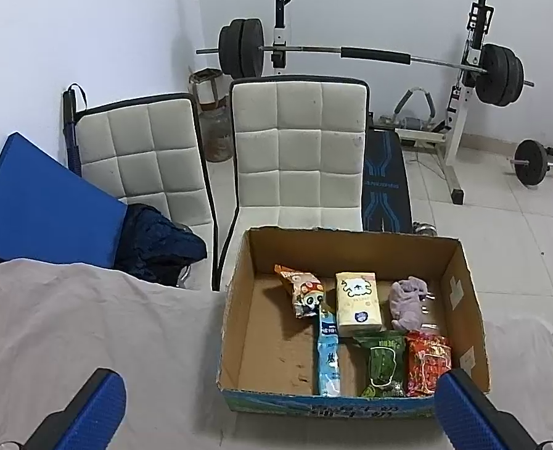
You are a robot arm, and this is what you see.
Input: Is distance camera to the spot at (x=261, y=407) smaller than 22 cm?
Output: No.
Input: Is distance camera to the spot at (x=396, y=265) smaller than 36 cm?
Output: No.
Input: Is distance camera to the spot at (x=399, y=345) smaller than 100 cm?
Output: Yes.
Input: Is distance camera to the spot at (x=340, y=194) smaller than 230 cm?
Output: Yes.
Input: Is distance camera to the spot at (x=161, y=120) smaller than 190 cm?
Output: Yes.
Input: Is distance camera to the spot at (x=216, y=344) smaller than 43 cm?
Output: No.
